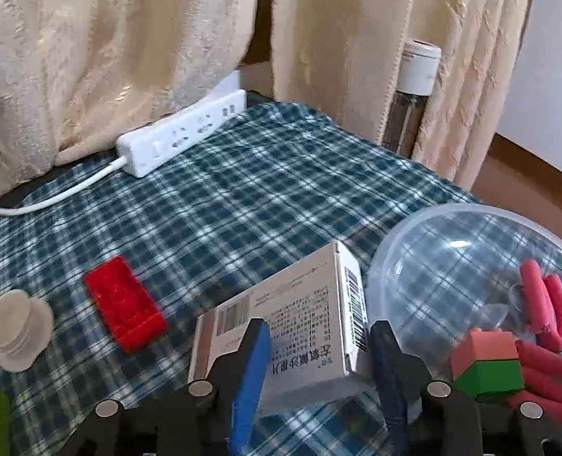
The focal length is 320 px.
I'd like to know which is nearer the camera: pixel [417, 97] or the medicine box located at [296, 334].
The medicine box located at [296, 334].
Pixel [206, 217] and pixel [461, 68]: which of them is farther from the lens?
The farther one is pixel [461, 68].
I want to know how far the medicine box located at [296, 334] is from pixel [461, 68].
Straight line: 106.3 cm.
